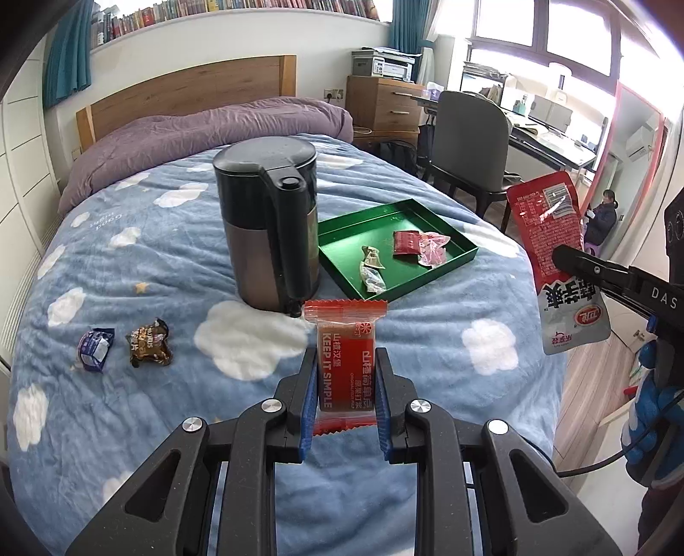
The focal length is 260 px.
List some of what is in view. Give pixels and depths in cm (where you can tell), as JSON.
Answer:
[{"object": "dark kettle", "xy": [269, 222], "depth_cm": 28.7}, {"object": "green tray", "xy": [338, 231], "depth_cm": 55.5}, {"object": "blue cloud blanket", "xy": [427, 333], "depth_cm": 37.9}, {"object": "red-orange snack bar", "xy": [346, 363], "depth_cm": 10.7}, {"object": "purple duvet", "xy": [205, 128], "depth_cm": 94.3}, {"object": "blue wrapped candy", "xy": [94, 348]}]

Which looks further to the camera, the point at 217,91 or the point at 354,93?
the point at 354,93

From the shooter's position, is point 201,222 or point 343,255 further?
point 201,222

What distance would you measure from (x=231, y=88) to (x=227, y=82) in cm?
5.9

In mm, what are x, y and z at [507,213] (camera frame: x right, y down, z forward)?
(1002, -463, 1328)

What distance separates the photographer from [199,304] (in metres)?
0.384

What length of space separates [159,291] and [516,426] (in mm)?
632

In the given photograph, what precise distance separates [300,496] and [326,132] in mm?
1453

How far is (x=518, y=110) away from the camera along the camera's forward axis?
1168mm

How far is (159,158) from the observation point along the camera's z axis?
2.852 feet

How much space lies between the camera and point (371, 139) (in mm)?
1678

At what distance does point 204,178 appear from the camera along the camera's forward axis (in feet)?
2.396

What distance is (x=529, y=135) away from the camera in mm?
874

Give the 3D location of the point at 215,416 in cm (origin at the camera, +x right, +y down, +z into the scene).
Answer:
(-16.1, 16.1, 27.4)

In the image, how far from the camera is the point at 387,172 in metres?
0.805

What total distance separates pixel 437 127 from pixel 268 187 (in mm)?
1228

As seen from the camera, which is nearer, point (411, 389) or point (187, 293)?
point (411, 389)

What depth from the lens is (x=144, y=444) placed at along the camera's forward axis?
8.93 inches
